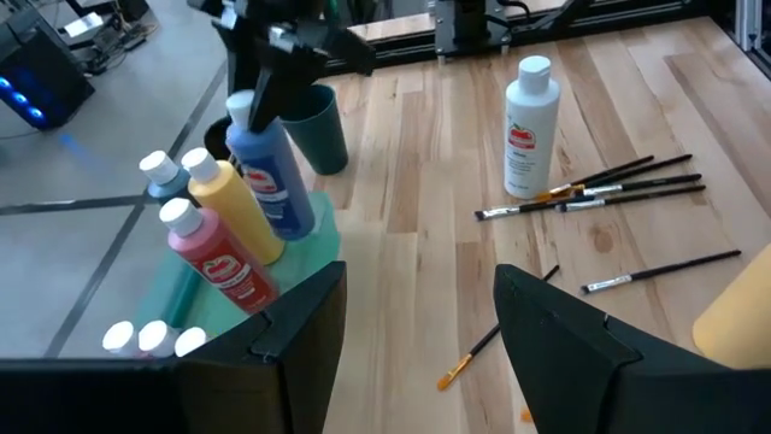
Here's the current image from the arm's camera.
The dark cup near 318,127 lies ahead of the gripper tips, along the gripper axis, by 15.8 inches.
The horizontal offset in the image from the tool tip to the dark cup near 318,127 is 3.9 inches left.
